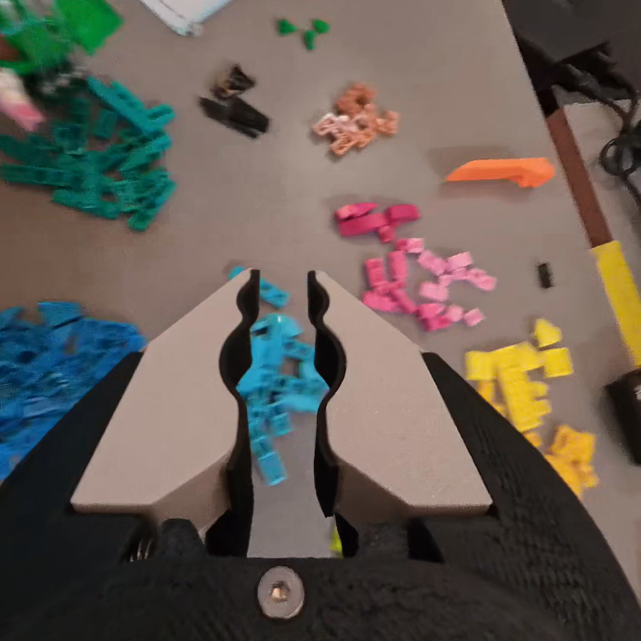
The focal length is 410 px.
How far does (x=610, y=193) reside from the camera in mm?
311

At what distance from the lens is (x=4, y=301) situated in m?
0.182

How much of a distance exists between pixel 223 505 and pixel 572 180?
34.7cm

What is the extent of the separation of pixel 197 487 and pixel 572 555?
5.6 cm

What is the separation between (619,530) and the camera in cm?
26.3

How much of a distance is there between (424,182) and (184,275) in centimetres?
16.2

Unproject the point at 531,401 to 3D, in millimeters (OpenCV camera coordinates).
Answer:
(121, 46, 255)

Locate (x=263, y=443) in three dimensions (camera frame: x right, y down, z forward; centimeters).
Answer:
(-3.1, 6.1, 20.3)

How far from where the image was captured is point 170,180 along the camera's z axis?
216 mm

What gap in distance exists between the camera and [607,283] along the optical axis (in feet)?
0.970

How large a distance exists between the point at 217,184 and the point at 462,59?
20.3 cm

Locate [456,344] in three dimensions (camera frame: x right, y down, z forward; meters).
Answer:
(0.079, 0.013, 0.252)

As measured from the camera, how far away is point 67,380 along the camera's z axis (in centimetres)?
18.0

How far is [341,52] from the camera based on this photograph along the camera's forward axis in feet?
0.869

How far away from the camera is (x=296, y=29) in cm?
25.8

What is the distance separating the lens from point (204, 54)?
236 mm
